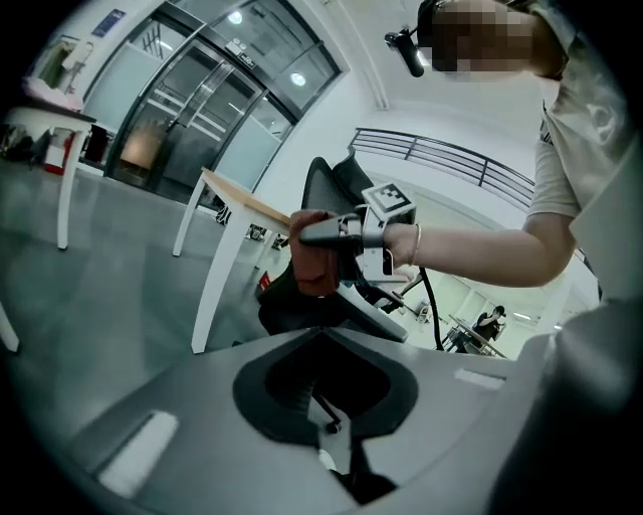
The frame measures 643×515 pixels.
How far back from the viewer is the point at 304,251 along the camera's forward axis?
26.0 cm

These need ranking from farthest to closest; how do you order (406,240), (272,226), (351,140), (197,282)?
(351,140)
(197,282)
(272,226)
(406,240)

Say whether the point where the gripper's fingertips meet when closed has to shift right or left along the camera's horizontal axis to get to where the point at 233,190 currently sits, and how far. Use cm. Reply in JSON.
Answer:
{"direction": "left", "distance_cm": 29.1}

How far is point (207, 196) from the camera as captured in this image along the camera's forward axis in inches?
90.30

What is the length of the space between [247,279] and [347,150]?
3497 mm

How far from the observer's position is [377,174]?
274.9cm

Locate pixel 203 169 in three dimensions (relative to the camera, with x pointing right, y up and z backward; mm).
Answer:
(-832, 600, -835)

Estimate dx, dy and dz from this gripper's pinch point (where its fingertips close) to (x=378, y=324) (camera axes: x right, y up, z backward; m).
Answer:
(0.094, -0.072, -0.139)

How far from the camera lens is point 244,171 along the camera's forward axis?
2439 millimetres

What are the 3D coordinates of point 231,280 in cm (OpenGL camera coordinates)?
(-79.0, -22.9, -122.3)

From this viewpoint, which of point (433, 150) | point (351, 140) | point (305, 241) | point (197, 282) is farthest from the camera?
point (351, 140)

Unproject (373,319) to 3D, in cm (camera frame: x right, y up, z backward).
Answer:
(9.6, -12.0, -25.9)

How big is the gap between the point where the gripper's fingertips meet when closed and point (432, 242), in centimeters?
17.8

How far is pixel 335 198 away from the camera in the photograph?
1.943ft

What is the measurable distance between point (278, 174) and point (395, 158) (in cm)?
228.6

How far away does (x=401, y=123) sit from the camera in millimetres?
2705

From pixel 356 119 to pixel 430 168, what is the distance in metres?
2.339

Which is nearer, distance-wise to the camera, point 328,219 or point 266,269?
point 328,219

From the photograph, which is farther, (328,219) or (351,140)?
(351,140)

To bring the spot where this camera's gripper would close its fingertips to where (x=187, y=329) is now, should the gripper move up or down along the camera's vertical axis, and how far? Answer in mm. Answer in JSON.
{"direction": "down", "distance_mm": 340}

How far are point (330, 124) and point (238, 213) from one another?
3608mm

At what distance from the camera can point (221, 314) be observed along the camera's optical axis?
0.836 meters

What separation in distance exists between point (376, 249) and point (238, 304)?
1.124 m

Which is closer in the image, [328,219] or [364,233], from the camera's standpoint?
[364,233]

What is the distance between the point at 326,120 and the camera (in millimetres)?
2623

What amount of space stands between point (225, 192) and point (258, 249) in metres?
1.902

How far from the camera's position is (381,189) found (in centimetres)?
22.2
